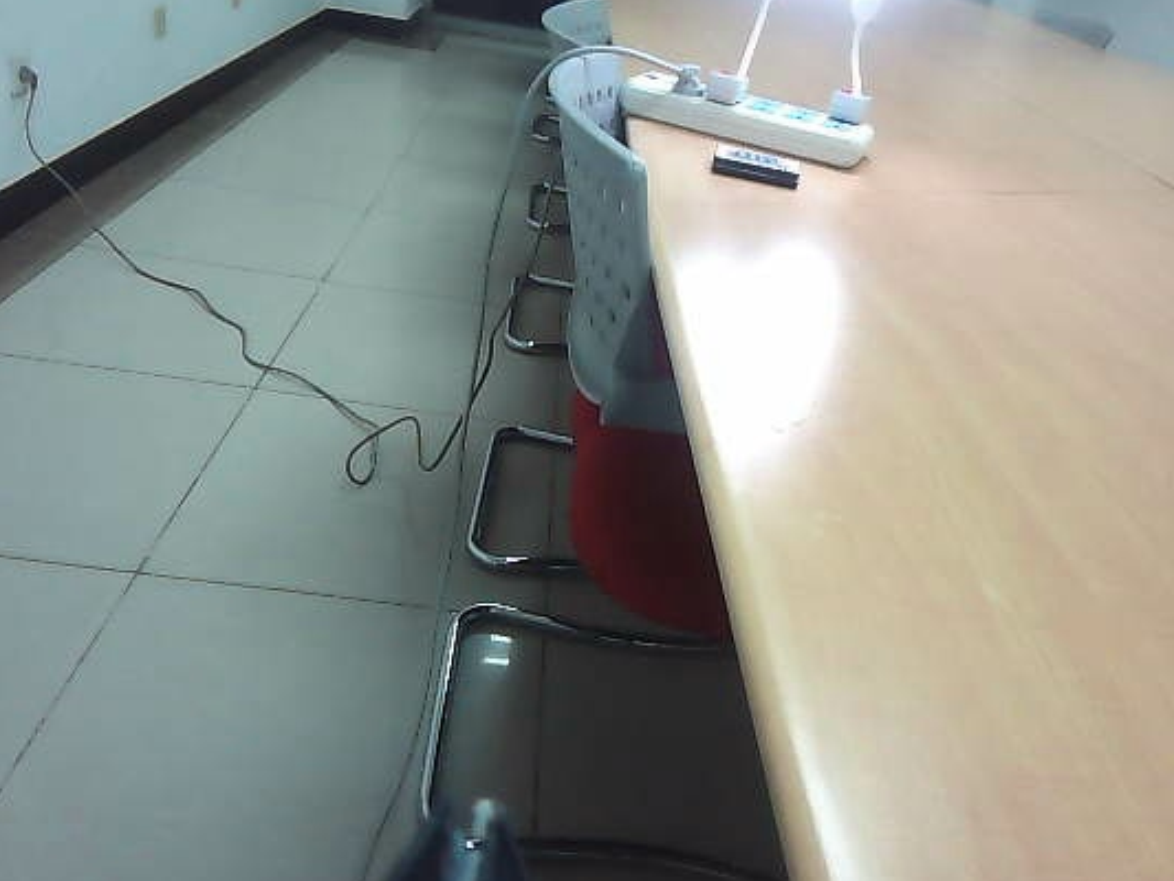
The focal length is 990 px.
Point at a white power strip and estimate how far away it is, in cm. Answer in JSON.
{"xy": [752, 111], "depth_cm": 106.4}
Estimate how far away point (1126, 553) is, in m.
0.435
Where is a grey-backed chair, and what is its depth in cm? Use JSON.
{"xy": [613, 272], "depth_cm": 77.9}
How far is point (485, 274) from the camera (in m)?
2.560
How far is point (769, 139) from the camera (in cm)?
105.1
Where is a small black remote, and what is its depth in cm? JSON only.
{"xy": [756, 170], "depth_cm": 94.8}
